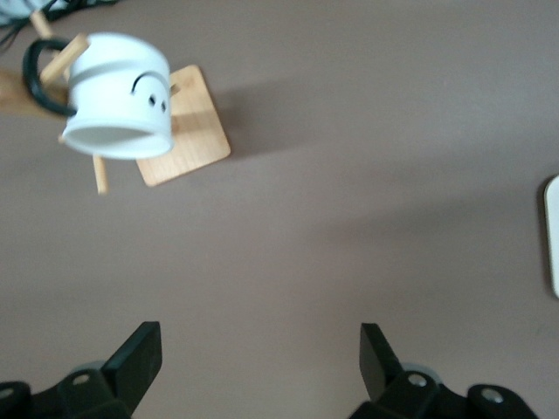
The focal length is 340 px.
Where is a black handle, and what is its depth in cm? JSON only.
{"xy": [55, 44], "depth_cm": 26.3}
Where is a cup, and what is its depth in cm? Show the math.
Pixel: (117, 111)
Opposite edges: (94, 33), (100, 156)
Apparent size = sqrt((100 - 94)^2 + (156 - 33)^2) = 123 px
Real size ≈ 10.2 cm
Depth = focal length * real size / apparent size = 340 * 10.2 / 123 = 28.2 cm
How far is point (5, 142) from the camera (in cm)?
60.0
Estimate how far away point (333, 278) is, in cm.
59.6
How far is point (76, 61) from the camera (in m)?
0.273
